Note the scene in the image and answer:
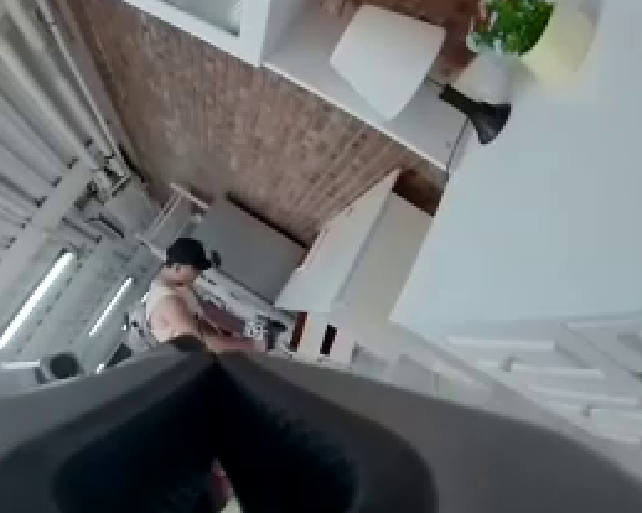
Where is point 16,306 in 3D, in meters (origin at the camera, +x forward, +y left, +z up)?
(3.208, 3.141, -0.697)

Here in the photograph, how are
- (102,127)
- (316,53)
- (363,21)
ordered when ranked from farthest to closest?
(102,127)
(316,53)
(363,21)

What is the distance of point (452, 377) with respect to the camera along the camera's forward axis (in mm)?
1630

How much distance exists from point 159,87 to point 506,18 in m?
1.812

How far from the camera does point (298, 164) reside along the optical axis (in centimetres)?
187.5

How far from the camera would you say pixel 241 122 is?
5.732 ft

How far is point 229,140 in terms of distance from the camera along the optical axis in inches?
78.51

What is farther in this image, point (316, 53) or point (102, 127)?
point (102, 127)

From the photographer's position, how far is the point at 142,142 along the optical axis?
2.799 m

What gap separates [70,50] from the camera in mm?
1580

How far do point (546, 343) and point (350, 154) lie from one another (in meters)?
1.236

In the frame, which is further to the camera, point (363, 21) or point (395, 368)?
point (395, 368)

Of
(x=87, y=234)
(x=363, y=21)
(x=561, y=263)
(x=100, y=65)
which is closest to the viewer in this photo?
(x=561, y=263)

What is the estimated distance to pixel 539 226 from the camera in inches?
19.69

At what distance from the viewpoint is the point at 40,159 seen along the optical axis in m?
2.441

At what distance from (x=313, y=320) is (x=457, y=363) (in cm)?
92.1

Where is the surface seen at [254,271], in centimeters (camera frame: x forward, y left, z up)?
(280.7, 48.8, -11.9)

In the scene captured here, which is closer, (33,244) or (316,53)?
(316,53)

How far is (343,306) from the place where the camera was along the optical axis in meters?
1.314

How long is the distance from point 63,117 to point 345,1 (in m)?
2.007

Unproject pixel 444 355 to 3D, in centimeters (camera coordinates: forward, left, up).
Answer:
(141.0, -44.8, -36.0)

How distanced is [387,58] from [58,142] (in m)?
3.009

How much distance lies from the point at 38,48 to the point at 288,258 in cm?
221.3
